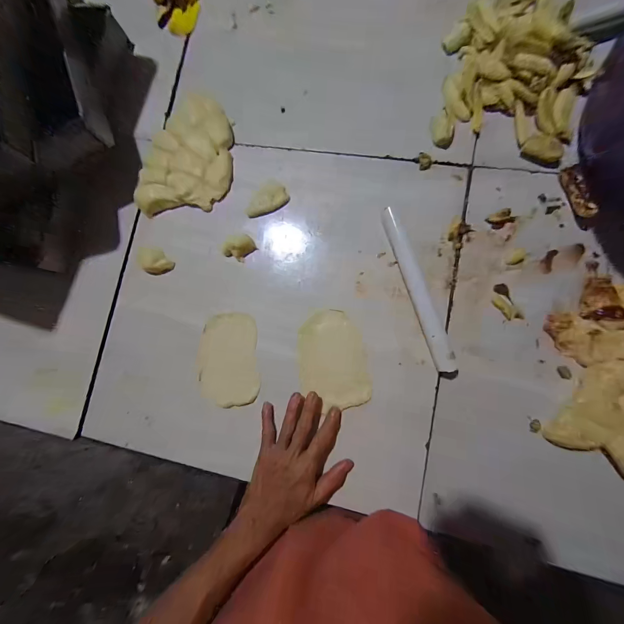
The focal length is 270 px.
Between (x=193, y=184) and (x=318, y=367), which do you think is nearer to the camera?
(x=318, y=367)

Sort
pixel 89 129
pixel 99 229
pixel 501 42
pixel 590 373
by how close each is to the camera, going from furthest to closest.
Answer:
pixel 99 229 → pixel 89 129 → pixel 501 42 → pixel 590 373

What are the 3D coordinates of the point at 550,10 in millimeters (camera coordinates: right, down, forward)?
(305, -385, 350)

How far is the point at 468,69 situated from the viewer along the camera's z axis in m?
0.384

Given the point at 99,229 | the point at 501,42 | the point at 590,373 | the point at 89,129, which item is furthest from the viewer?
the point at 99,229

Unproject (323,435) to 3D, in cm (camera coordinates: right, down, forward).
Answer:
(1.5, 16.2, 36.1)

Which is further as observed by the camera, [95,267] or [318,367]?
[95,267]

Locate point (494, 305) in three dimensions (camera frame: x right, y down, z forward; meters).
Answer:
(0.246, -0.008, 0.370)

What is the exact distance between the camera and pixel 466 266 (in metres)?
0.381

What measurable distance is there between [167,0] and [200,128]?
0.274 meters

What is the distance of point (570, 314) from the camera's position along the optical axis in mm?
356

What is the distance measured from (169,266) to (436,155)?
44.2cm

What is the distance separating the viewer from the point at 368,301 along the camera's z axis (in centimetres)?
39.6

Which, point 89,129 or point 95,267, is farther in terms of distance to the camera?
point 95,267

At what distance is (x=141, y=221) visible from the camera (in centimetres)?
44.9

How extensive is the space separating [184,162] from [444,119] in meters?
0.395

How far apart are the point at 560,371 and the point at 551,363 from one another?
0.014 metres

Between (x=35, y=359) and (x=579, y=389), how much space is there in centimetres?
77.8

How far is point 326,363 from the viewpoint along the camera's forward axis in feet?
1.275

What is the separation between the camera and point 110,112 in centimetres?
45.6

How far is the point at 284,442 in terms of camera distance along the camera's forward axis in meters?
0.358

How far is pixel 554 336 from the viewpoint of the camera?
1.171ft

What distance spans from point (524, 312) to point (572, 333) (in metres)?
0.059
